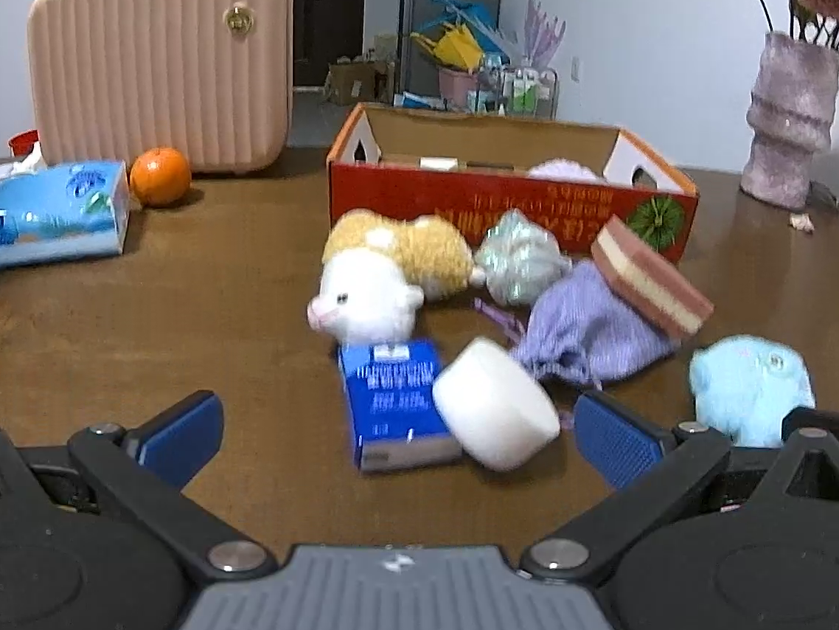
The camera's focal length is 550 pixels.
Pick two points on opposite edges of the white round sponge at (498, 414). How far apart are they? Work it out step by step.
Physical size ≈ 5.9 cm
Opposite edges: (449, 363), (537, 454)
Size in pixels = √((537 - 449)² + (454 - 363)²) = 127 px
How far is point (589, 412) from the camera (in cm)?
12.8
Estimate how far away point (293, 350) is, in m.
0.34
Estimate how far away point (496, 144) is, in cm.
65.3
